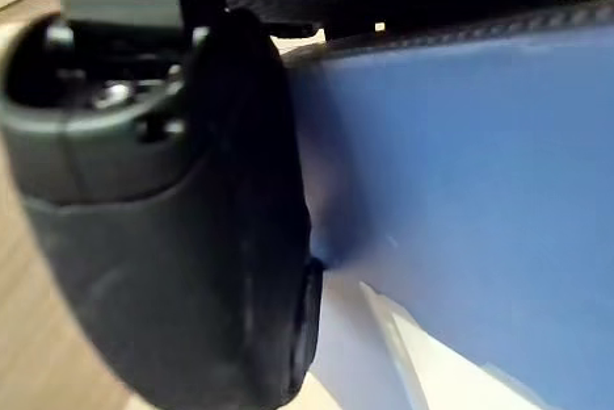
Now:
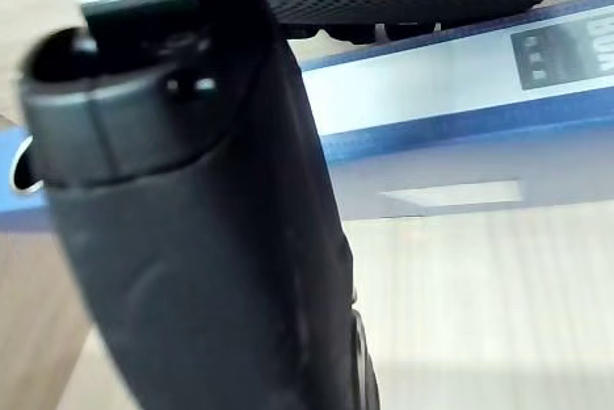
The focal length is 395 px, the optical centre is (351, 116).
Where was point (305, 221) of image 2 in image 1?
on the gripper
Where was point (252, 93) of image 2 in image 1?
on the gripper
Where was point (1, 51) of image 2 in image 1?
hidden
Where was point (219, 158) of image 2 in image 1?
on the gripper
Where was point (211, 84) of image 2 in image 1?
on the gripper
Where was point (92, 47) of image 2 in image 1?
on the gripper
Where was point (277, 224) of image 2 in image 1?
on the gripper
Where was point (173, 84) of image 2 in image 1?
on the gripper
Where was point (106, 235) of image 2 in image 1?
on the gripper
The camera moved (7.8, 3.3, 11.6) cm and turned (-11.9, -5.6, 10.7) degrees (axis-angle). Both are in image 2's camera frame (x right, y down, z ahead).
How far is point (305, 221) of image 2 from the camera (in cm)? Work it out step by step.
Same point in image 1: it moves with the camera, so can't triangulate
Depth ≈ 6.3 cm
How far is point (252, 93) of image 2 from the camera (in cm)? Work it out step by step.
Same point in image 1: it moves with the camera, so can't triangulate
Depth ≈ 5.3 cm
